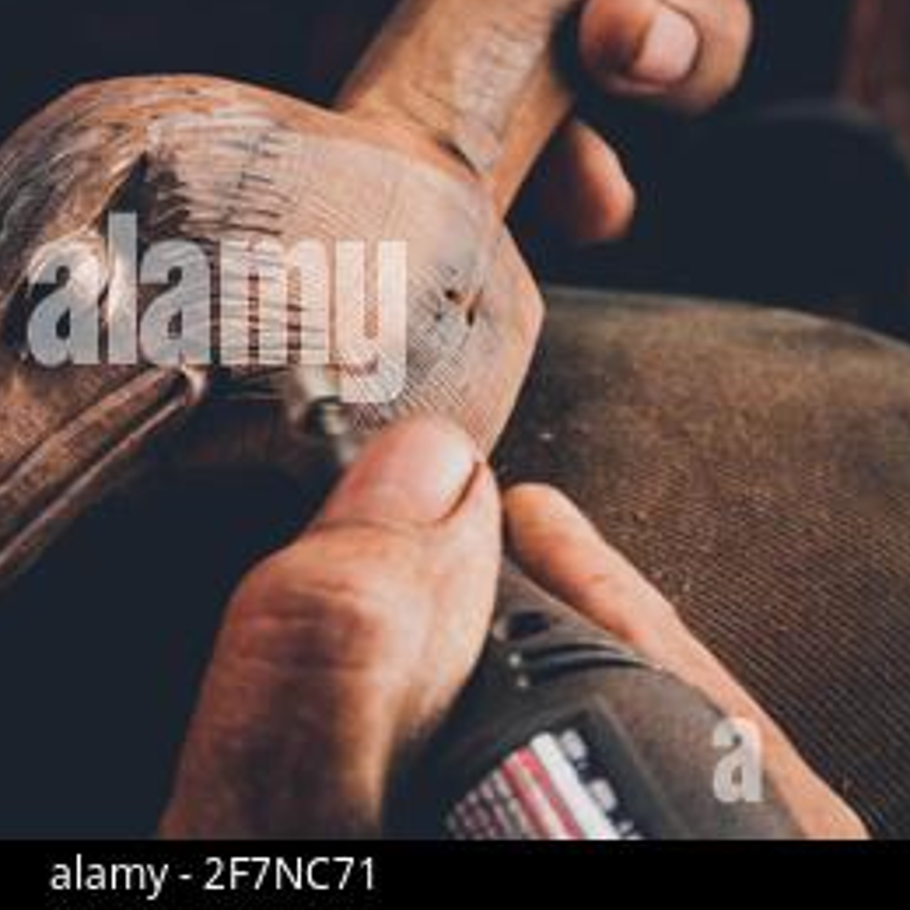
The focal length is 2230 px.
Kindly provide the distance between the wooden carving @ 201,187 and the surface at 869,719.
=> roughly 14 centimetres
Kindly provide the distance between the surface at 827,677 and the rotary power tool @ 561,719.
=> roughly 10 centimetres
Kindly provide the distance between the surface at 502,148 and the surface at 442,568.
=> roughly 11 centimetres
distance from camera to the rotary power tool @ 561,719?
=> roughly 27 centimetres
How far is the wooden carving @ 201,187 from me, looking through this camera?
=> roughly 30 centimetres
Find the difference in distance from the camera, the surface at 502,148 versus the surface at 442,568.
=> roughly 8 centimetres
What's the z-distance of the surface at 827,677 from the camera?
=> roughly 36 centimetres
